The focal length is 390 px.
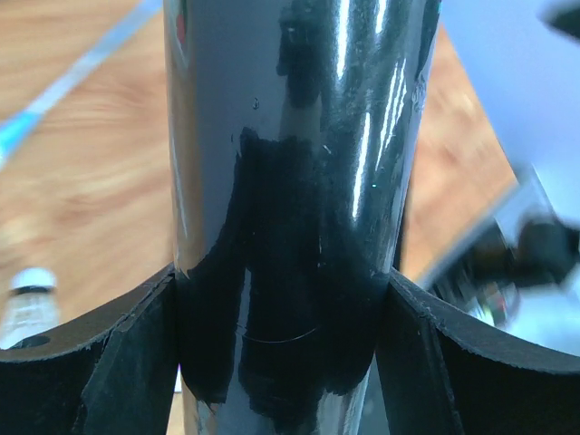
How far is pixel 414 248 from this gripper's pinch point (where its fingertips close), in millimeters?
444

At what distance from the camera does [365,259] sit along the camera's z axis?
0.318 ft

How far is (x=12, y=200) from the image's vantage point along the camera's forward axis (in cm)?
31.4

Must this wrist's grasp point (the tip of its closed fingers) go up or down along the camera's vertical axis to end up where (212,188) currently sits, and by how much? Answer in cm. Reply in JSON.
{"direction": "up", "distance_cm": 2.6}

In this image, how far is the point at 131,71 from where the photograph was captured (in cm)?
39.1

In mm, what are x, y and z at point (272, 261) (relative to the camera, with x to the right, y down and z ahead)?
(-4, 10, 91)

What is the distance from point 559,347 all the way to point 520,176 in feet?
1.059

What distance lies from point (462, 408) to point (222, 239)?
6.0 centimetres

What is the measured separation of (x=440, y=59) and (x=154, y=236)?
591 mm

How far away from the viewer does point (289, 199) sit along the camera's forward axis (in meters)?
0.085

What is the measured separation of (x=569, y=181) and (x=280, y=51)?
863 millimetres

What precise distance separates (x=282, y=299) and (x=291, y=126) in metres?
0.041

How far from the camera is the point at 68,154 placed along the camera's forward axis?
34.4 cm

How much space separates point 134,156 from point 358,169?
0.337 metres

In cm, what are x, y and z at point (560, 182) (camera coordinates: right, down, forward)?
(52.4, -6.8, 76.1)

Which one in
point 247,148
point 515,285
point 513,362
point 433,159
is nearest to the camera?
point 513,362

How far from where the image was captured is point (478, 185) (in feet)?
2.212

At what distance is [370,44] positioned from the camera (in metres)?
0.076

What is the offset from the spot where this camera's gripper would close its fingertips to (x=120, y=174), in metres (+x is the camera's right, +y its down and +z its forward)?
(-0.156, -0.059, 0.215)

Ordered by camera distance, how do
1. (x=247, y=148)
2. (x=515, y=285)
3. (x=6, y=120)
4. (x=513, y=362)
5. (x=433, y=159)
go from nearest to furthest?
(x=513, y=362) → (x=247, y=148) → (x=6, y=120) → (x=515, y=285) → (x=433, y=159)

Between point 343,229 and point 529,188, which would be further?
point 529,188

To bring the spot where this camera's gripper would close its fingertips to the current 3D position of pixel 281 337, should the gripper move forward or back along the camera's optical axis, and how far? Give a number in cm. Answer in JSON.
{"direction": "back", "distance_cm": 5.2}

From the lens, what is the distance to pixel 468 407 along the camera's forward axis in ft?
0.224

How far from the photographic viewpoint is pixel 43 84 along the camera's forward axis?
0.345 m

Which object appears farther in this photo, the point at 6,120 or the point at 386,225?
the point at 6,120

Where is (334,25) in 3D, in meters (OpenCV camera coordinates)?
(0.008, -0.035, 0.072)
